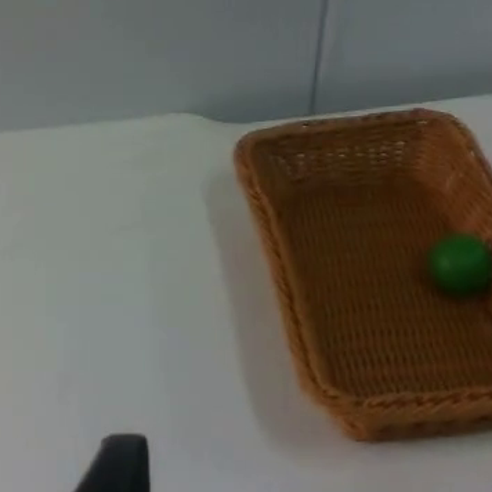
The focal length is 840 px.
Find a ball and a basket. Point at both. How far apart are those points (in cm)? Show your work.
Ball: pixel (460, 263), depth ≈ 61.4 cm
Basket: pixel (279, 270), depth ≈ 59.4 cm
Difference across the image ≈ 13.3 cm
Depth difference = 61.4 - 59.4 = 2.0 cm
Total distance = √(difference across the image² + depth difference²) = √(13.3² + 2.0²) = 13.4 cm
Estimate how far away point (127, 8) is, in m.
0.774
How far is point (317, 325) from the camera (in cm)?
61.7
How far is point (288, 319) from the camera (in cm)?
56.0
